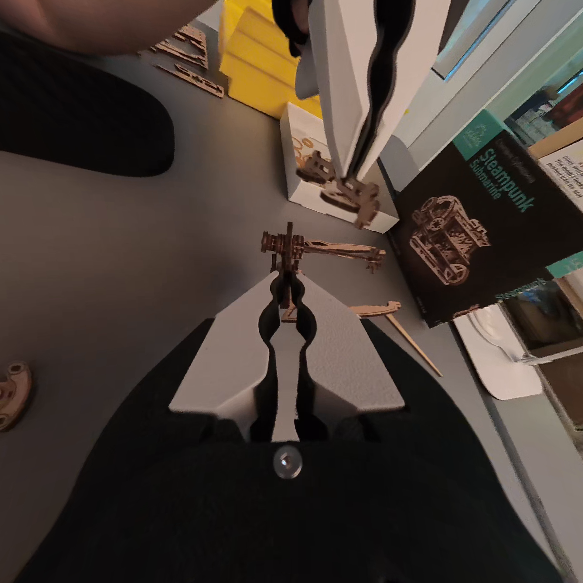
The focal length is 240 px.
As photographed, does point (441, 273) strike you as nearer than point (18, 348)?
No

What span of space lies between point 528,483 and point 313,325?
1.204 ft

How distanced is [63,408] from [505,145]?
427mm

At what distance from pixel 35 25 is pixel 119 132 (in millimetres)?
130

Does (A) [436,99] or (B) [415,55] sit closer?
(B) [415,55]

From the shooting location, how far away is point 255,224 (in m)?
0.266

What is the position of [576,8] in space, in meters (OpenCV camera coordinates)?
(2.212, -2.200, 1.899)

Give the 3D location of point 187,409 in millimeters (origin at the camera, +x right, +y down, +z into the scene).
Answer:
(-27, 31, 64)

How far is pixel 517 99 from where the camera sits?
2.406m

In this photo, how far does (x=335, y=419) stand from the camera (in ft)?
0.227

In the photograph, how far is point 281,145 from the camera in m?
0.369

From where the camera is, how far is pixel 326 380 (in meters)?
0.071

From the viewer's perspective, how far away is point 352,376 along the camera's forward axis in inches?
2.85

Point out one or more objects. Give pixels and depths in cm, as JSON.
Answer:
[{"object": "black kit box", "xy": [457, 227], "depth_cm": 29.2}, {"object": "sub-assembly", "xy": [293, 246], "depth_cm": 14.6}]

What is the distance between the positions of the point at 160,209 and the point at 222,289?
3.67 inches

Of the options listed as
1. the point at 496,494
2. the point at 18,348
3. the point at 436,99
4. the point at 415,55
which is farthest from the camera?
the point at 436,99

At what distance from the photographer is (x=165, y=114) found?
26.0cm

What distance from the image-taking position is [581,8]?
6.145 feet
